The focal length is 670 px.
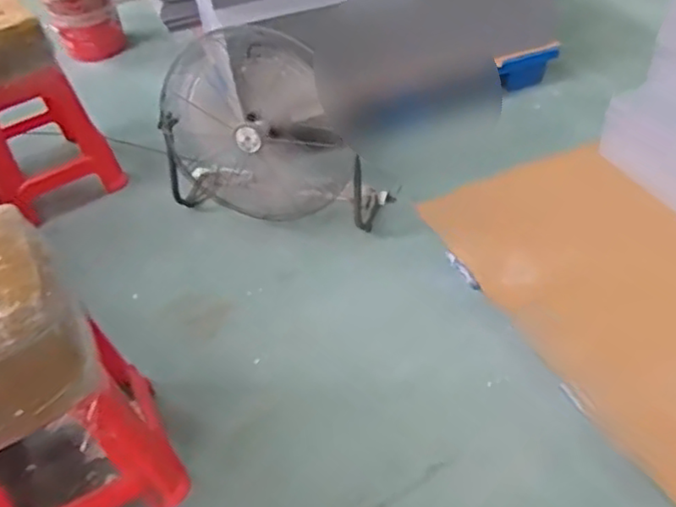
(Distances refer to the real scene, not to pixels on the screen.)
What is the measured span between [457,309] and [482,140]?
712 millimetres

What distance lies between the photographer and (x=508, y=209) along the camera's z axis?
1.811m

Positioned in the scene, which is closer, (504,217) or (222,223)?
(504,217)

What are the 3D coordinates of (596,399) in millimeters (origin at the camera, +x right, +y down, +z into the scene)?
(593, 333, 1493)

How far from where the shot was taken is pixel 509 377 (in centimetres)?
161.3

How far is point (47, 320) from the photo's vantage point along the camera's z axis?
1.049m

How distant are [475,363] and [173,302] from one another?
84.7 cm

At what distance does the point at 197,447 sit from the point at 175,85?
93.8 centimetres

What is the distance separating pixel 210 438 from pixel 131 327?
426mm

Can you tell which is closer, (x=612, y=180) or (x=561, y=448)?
(x=561, y=448)

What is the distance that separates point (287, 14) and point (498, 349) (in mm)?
1163

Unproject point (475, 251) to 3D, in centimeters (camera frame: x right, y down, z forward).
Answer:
(38.7, -0.6, 183.7)

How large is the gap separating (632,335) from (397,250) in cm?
69.1

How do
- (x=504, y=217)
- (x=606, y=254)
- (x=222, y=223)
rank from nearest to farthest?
(x=606, y=254)
(x=504, y=217)
(x=222, y=223)

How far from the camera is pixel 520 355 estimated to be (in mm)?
1647

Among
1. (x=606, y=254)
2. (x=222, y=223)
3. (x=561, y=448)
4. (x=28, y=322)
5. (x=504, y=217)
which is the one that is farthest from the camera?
(x=222, y=223)

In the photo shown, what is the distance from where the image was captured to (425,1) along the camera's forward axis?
2122 mm

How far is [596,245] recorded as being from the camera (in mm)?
1636

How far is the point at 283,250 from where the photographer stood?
1.974 metres

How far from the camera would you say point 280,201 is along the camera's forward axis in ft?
6.494

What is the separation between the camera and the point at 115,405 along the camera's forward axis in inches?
50.26

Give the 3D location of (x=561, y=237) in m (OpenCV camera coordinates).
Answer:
(0.587, -0.043, 1.703)
